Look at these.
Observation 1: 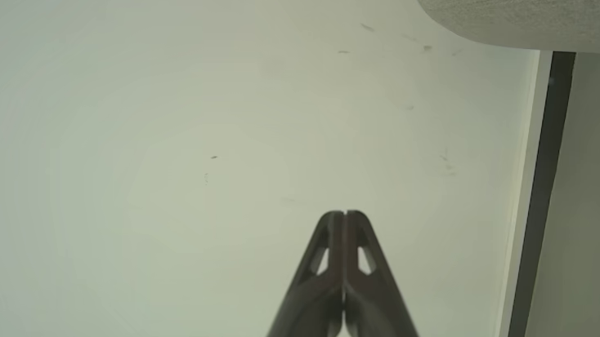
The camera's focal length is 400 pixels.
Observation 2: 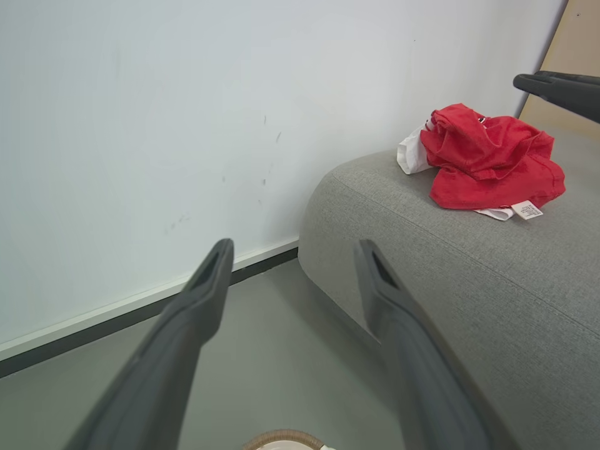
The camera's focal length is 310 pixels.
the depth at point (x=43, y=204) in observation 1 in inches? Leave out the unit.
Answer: 26.9
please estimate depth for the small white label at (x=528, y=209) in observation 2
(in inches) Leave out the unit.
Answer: 16.3
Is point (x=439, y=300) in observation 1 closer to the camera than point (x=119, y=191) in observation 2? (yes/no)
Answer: No.
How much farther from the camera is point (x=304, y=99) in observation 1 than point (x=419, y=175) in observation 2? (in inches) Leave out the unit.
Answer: 4.4
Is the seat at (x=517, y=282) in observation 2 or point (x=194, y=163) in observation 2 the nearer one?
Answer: seat at (x=517, y=282) in observation 2
